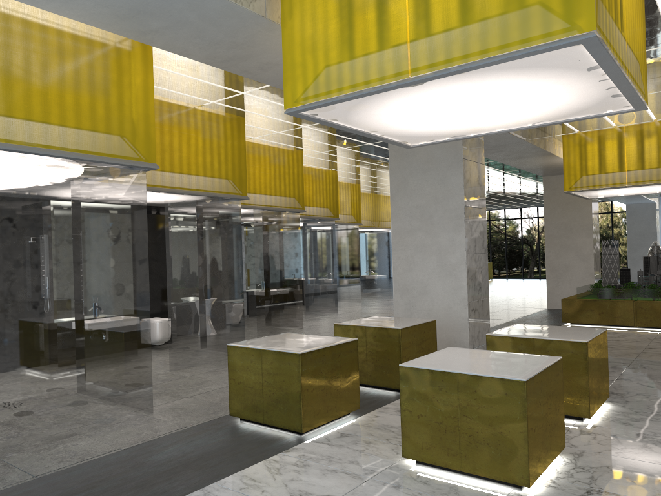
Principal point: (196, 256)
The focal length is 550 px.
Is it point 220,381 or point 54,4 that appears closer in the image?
point 54,4

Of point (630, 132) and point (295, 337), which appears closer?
point (295, 337)

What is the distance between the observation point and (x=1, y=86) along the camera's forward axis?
692 cm

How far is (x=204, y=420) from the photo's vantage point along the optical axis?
8.26 metres

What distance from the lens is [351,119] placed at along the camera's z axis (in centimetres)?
704

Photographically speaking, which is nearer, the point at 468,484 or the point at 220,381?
the point at 468,484

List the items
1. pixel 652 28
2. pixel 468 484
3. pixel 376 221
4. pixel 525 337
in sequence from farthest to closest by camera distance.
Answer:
pixel 376 221, pixel 652 28, pixel 525 337, pixel 468 484

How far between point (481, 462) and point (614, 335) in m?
12.7

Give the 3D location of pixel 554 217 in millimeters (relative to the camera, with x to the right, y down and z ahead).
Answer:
(14407, -1544, 22151)

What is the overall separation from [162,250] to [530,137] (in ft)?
35.1

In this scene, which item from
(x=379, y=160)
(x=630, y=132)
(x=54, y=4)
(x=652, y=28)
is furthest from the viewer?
(x=379, y=160)

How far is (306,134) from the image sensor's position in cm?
1583

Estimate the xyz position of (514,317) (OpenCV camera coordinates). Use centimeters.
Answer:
(1139, 219, 1977)

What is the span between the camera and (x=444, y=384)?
592 cm

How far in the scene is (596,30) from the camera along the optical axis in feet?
14.7

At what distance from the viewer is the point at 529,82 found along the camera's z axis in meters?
5.70

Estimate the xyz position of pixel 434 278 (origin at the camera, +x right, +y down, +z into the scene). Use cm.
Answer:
(516, 48, 1195)

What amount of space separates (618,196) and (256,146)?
500 inches

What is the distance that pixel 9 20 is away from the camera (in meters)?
7.01

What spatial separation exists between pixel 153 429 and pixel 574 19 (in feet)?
21.9

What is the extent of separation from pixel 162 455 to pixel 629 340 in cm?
1376

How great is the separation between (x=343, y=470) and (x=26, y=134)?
221 inches

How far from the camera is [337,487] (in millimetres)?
5740
